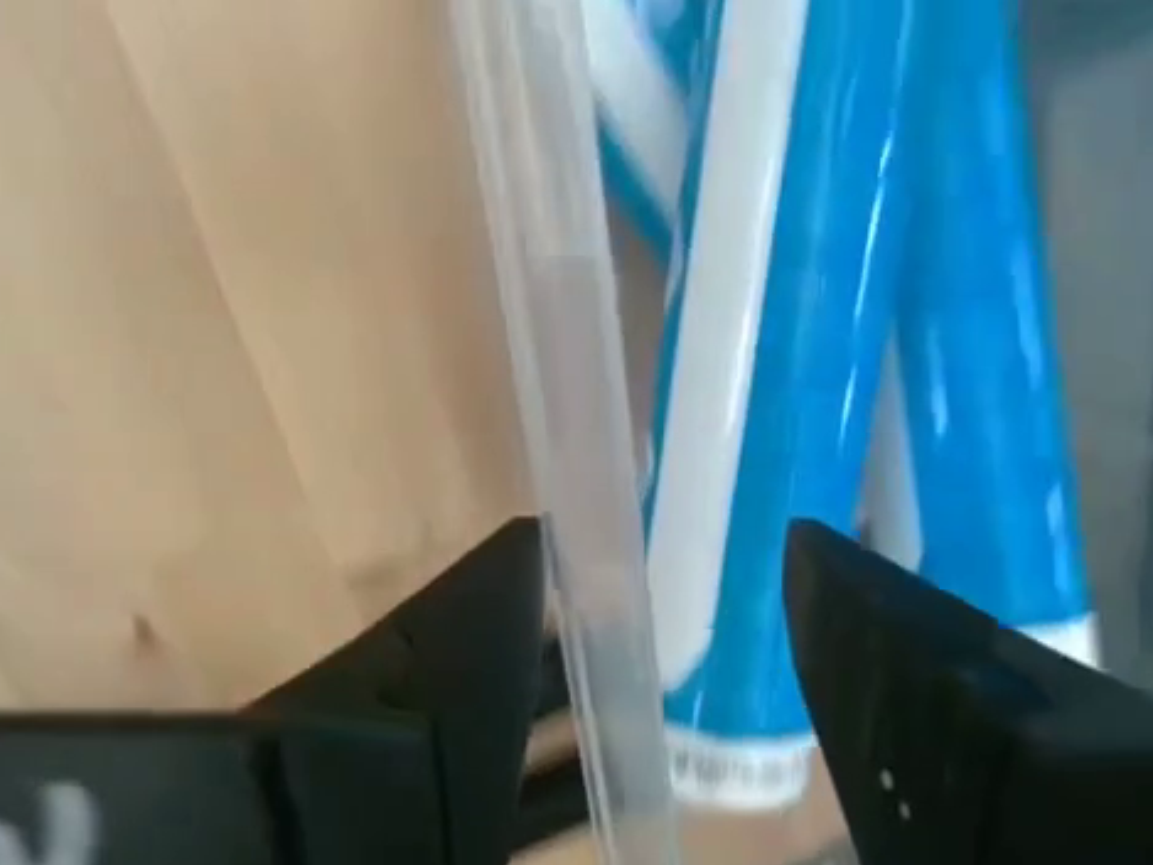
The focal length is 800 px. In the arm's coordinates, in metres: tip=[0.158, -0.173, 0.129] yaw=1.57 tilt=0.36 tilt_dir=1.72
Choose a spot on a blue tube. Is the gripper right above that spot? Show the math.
Blue tube: at (974, 328)
Where the gripper would land: (446, 365)
Error right in the picture ≈ 0.092 m
Error up in the picture ≈ 0.024 m
Picture right, in the arm's axes = (cos(yaw), sin(yaw)) = (cos(1.57), sin(1.57)) = (0.001, 1.000)
Picture up, in the arm's axes = (-sin(yaw), cos(yaw)) = (-1.000, 0.001)
Move = error right × picture right + error up × picture up = 0.092 × (0.001, 1.000) + 0.024 × (-1.000, 0.001) = (-0.024, 0.092) m
Goal = tip + move = (0.158, -0.173) + (-0.024, 0.092) = (0.134, -0.081) m
Length of the move = √((-0.024)² + 0.092²) = 0.095 m
Lined up (within 0.02 m)? 0.095 ≥ 0.02, so no
